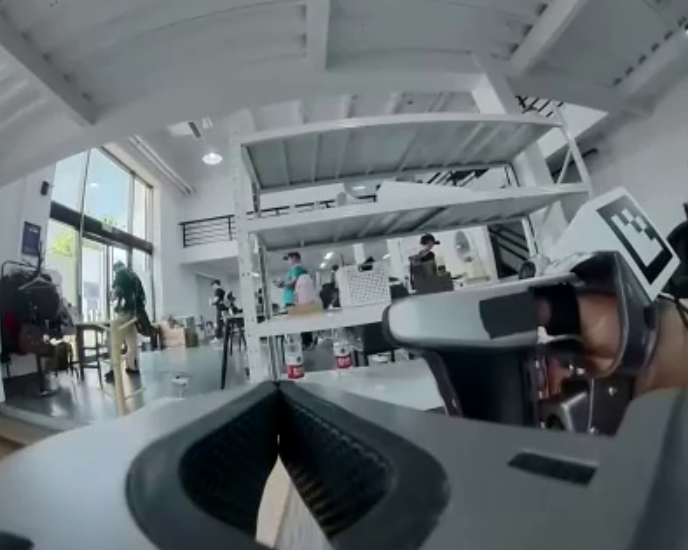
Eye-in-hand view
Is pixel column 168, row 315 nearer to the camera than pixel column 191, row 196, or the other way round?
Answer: pixel column 168, row 315
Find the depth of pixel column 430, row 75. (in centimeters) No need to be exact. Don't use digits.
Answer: one hundred eighty-five centimetres
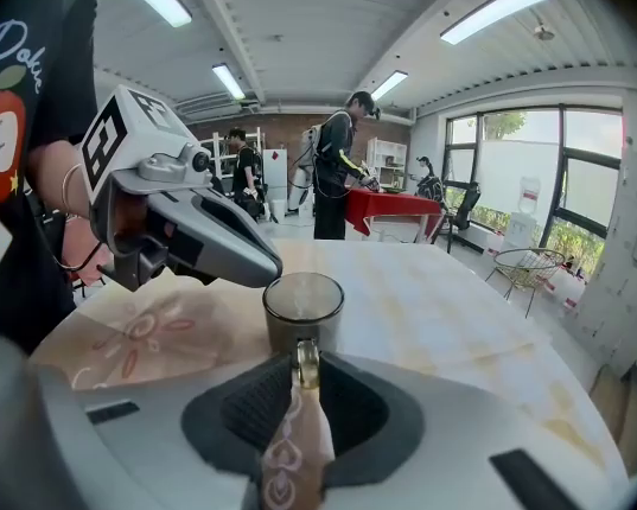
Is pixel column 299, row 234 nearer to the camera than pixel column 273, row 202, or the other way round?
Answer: pixel column 299, row 234
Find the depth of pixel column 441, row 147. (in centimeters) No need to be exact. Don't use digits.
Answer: three hundred thirty-eight centimetres
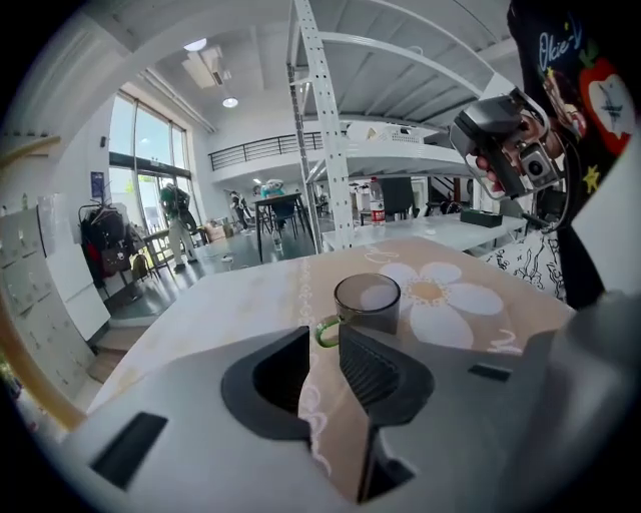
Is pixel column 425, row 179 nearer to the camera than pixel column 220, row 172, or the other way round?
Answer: pixel column 425, row 179
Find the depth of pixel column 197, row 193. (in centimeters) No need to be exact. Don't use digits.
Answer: four hundred twenty-seven centimetres
